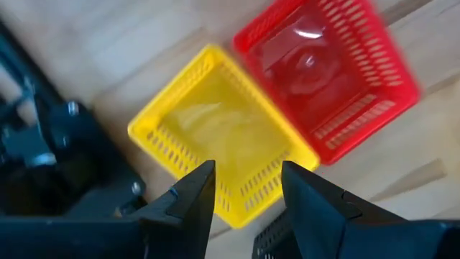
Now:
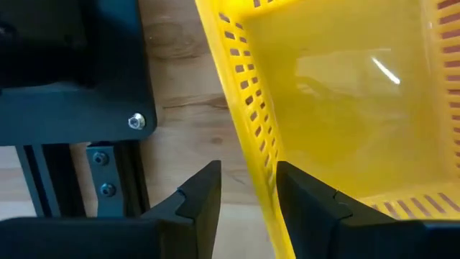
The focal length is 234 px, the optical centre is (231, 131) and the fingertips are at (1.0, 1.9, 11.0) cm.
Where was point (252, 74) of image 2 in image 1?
[177, 148]
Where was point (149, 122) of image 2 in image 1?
[142, 186]
